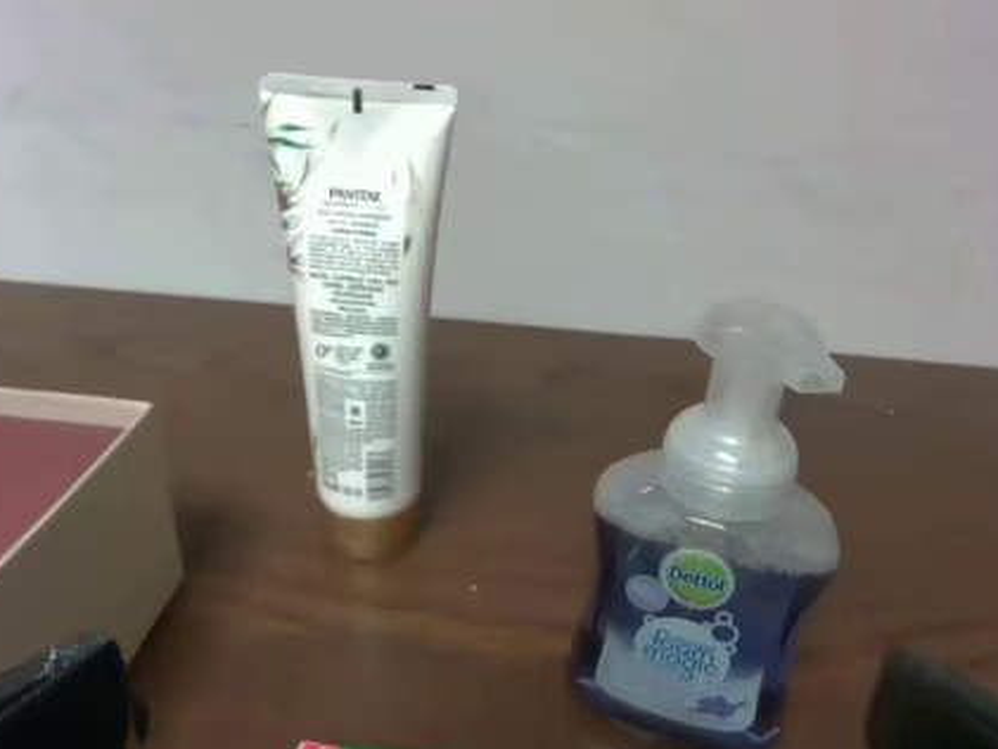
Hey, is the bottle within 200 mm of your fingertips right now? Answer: yes
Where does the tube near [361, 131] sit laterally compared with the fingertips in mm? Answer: left: 49
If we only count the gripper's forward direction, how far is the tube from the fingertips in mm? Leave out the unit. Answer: 236
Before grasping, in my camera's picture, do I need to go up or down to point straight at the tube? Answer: up
